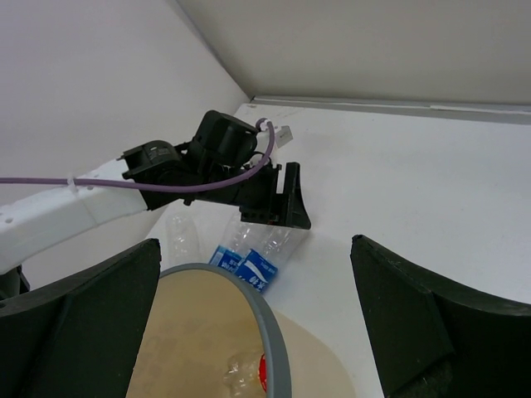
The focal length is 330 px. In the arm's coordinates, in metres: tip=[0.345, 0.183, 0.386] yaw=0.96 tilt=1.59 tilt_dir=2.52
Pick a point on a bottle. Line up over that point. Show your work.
Bottle: at (246, 376)
Spot straight below the gripper: (415, 389)
Gap right in the image ≈ -0.212 m
Gap up in the image ≈ 0.033 m
Image right, in the arm's axes = (cos(yaw), sin(yaw)) = (cos(0.96), sin(0.96)) = (0.574, 0.819)
Image up, in the arm's axes = (-sin(yaw), cos(yaw)) = (-0.819, 0.574)
Move = gap right · image right + gap up · image up = -0.212 · (0.574, 0.819) + 0.033 · (-0.819, 0.574) = (-0.149, -0.155) m
New position = tip + move = (0.345, 0.183) + (-0.149, -0.155) = (0.196, 0.028) m
Length of the move = √((-0.149)² + (-0.155)²) = 0.215 m
Lined up already (within 0.02 m)? 0.215 ≥ 0.02, so no
